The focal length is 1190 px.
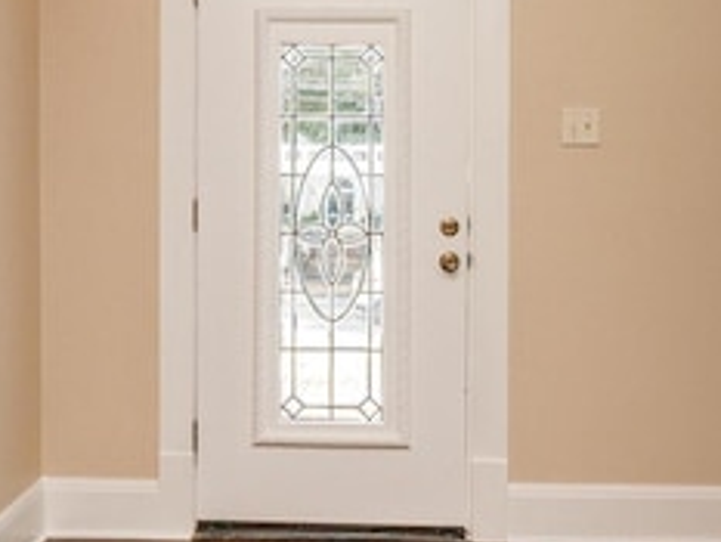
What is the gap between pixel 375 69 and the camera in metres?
3.74

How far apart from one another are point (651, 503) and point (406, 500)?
0.77 metres

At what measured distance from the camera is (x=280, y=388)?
12.5 ft

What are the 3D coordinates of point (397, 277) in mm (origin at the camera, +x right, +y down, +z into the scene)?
(116, 19, 3772)

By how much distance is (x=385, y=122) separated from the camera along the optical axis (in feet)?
12.3

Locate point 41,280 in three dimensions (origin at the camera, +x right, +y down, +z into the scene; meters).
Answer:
(-1.01, 0.03, 3.75)

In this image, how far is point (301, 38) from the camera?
373cm

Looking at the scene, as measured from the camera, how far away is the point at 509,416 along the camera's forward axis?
378cm

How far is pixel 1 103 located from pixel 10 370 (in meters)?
0.76

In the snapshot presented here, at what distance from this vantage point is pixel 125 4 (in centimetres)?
372

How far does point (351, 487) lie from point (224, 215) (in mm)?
953

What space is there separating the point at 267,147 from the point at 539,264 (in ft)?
3.06

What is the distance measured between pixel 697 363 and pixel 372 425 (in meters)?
1.04

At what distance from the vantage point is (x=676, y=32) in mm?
3695

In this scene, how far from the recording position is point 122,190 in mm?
3759

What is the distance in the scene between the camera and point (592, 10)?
12.1 feet

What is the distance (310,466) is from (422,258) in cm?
75

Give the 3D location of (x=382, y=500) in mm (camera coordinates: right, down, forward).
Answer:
(67, 725, 3804)
